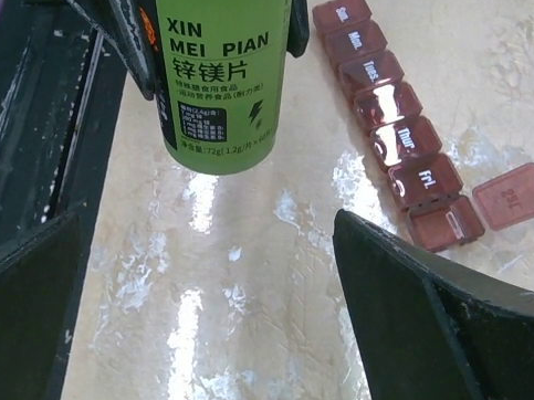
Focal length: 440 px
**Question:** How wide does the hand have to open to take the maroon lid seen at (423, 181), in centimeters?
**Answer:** Roughly 2.8 cm.

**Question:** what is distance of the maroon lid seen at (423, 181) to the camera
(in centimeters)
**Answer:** Roughly 26.9 cm.

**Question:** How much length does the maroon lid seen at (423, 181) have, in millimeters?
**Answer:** Roughly 41 mm.

